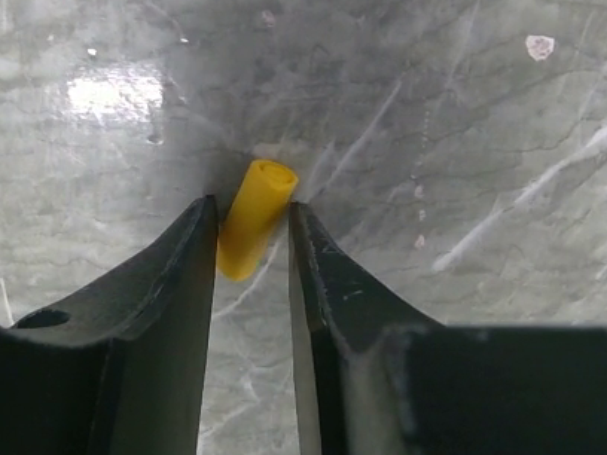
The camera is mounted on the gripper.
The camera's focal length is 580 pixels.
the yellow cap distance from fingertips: 0.3 centimeters
